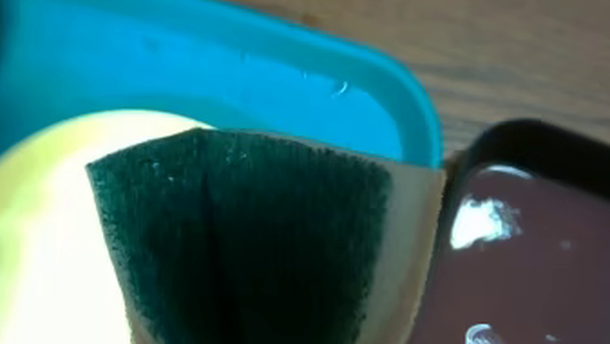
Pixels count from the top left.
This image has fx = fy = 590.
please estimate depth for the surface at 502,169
27.1 centimetres or so.
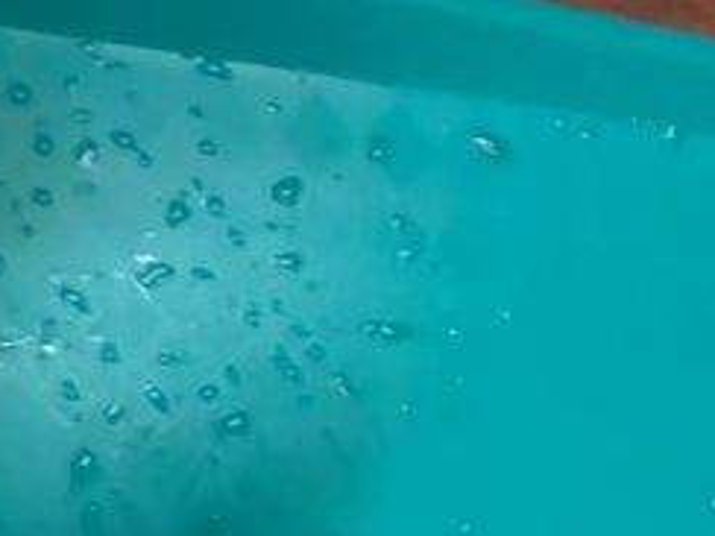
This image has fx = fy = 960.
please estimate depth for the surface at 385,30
17.9 centimetres or so.
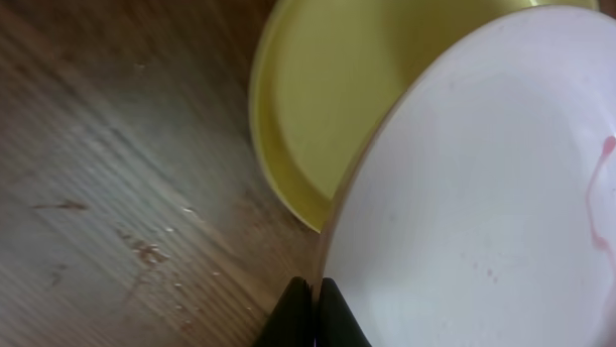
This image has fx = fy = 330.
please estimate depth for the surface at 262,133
18.3 centimetres or so.
